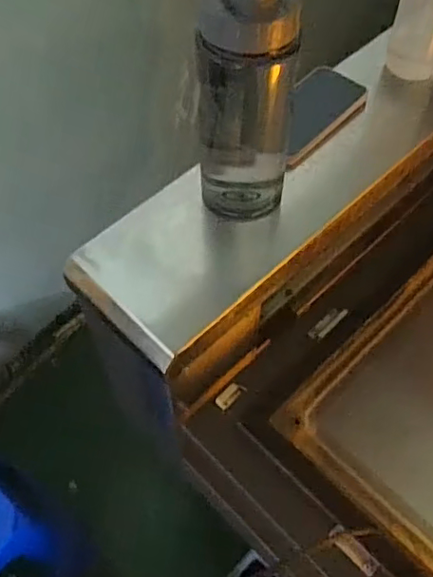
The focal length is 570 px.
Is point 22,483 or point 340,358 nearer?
point 340,358

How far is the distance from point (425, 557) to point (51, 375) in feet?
4.05

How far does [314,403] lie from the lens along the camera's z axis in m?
0.62

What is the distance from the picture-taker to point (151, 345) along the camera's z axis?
532 mm

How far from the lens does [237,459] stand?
0.62 meters

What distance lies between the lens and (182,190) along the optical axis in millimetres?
631

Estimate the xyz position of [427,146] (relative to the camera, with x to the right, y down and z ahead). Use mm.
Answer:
(257, -173, 693)

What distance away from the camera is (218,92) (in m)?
0.50

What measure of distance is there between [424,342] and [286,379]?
0.41 metres

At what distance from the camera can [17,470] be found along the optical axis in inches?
61.14

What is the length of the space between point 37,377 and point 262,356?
1.07 m

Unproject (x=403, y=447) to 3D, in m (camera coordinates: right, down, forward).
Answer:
(0.315, 0.268, 0.971)

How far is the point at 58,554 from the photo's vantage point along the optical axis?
5.074ft

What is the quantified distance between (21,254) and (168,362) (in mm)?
1038

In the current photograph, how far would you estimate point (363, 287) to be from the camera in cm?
71.7

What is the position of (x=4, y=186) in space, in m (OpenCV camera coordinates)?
(-0.515, -0.247, 1.359)

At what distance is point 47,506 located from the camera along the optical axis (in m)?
1.57

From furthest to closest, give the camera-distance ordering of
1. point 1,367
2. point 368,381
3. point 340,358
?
point 1,367, point 368,381, point 340,358

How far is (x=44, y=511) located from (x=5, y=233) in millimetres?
774

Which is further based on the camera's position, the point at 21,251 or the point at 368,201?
the point at 21,251

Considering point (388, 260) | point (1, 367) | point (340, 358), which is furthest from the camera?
point (1, 367)

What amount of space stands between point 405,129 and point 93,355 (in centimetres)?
110.6

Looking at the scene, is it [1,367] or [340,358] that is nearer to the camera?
[340,358]
